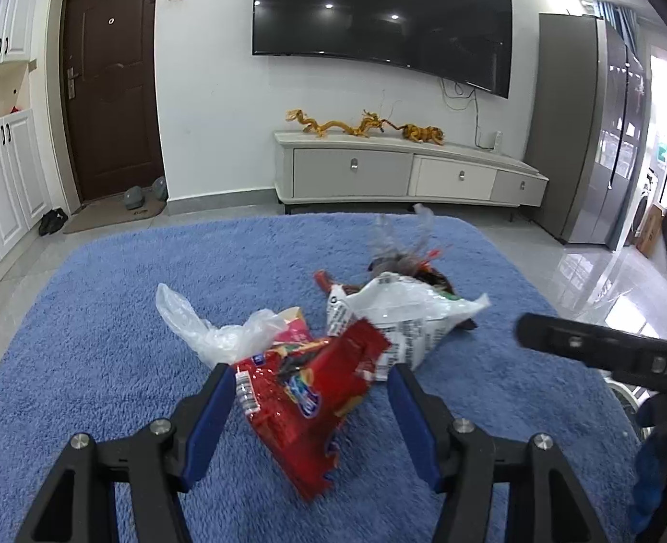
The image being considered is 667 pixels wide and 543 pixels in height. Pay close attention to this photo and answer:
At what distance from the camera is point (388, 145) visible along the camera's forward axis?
1279mm

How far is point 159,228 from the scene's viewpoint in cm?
33.8

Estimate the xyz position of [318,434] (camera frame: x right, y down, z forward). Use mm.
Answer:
(-6, 70, 114)

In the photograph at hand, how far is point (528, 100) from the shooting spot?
61.42 inches

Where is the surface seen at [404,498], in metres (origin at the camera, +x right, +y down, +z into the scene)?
(0.041, 0.121, 0.121)

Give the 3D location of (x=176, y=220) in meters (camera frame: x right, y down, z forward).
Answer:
(-0.831, -0.283, 1.403)

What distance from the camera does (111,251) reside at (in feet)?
0.962

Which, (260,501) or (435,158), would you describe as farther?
(435,158)

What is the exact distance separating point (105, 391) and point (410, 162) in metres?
1.464

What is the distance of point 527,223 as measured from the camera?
1829 millimetres

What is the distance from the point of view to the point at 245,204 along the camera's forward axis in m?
1.547

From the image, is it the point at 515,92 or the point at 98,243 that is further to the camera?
the point at 515,92

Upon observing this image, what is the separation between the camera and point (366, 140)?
130.1cm

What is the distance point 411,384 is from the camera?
0.324 feet

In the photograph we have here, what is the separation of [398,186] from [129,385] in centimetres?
143.7

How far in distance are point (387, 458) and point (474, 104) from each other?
2.018m

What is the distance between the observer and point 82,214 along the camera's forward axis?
1.498m

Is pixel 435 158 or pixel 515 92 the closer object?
pixel 435 158

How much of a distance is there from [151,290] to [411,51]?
1644 millimetres

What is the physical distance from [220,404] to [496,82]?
2106 mm

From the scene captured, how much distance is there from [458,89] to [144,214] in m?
2.037

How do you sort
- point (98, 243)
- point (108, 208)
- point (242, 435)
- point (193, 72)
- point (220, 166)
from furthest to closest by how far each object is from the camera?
point (108, 208), point (220, 166), point (193, 72), point (98, 243), point (242, 435)

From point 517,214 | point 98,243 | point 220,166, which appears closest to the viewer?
point 98,243
